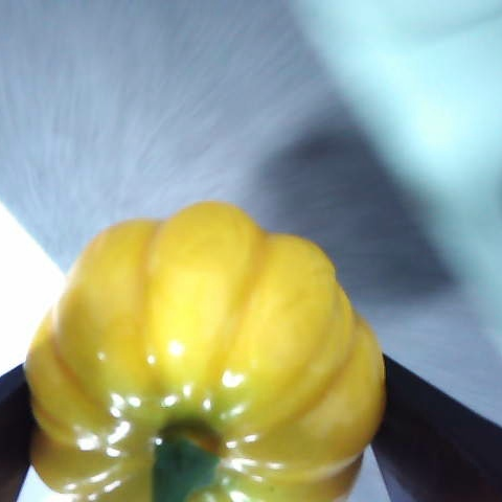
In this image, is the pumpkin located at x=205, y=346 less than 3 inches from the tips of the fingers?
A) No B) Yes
B
